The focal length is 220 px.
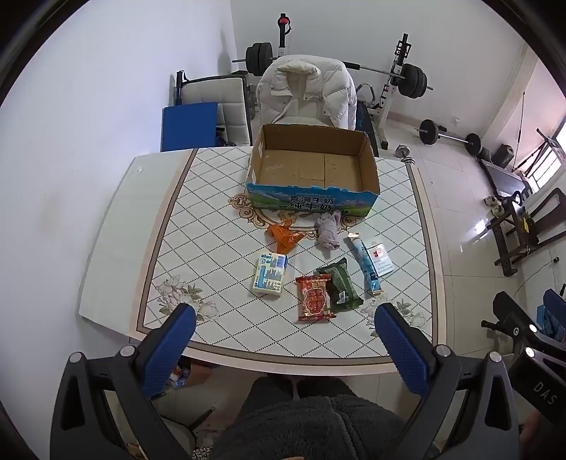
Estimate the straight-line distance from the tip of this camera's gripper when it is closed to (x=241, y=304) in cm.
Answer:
39.8

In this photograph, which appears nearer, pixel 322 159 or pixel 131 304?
pixel 131 304

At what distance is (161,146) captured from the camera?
3.039ft

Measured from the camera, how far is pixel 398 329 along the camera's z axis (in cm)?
8.8

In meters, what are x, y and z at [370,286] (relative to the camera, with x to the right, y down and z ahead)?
(0.208, 0.111, 0.486)

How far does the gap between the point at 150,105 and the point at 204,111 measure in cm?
28.6

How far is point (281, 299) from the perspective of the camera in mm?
502

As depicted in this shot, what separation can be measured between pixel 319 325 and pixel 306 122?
1.202 meters

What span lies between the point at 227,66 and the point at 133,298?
6.379 feet

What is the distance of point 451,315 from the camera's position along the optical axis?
1100 millimetres

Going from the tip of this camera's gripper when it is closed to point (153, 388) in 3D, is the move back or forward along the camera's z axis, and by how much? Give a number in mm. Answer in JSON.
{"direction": "back", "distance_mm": 65}

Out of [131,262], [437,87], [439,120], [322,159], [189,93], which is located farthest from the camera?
[439,120]

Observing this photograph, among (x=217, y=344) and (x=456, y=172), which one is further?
(x=456, y=172)

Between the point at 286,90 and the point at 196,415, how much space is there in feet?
6.454

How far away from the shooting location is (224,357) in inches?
17.43

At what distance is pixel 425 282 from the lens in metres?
0.507

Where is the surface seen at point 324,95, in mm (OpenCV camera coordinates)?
(241, -859, 1063)

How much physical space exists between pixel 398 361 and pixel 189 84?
1298mm

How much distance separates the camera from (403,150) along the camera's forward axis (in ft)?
5.254

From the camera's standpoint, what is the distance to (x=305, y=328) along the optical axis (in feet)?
1.548

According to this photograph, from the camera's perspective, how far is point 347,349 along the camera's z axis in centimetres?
44.8

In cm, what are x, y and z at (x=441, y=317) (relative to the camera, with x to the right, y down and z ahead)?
(43.8, 21.6, 46.0)

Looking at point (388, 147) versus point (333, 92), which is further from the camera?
point (388, 147)

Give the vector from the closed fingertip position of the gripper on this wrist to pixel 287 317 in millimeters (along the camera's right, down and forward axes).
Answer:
(7, 145, 353)

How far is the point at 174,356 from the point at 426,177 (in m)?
2.106

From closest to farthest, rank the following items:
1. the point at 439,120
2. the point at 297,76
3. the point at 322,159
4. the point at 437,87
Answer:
1. the point at 322,159
2. the point at 297,76
3. the point at 437,87
4. the point at 439,120

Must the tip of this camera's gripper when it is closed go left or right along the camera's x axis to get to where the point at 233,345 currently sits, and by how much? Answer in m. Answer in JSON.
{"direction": "left", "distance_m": 0.118}
